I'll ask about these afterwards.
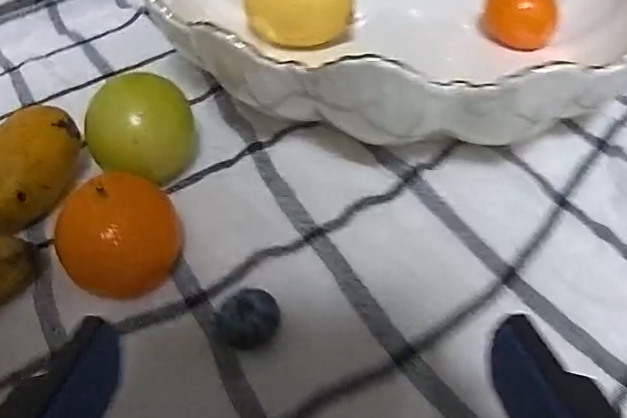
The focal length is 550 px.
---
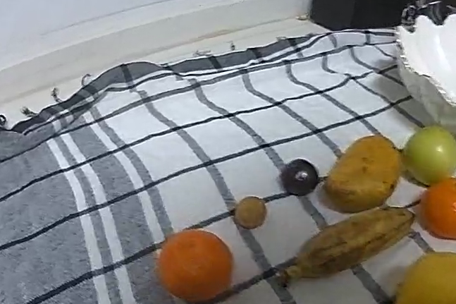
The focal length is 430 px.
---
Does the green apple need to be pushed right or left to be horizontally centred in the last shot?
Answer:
left
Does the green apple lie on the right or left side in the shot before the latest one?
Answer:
left
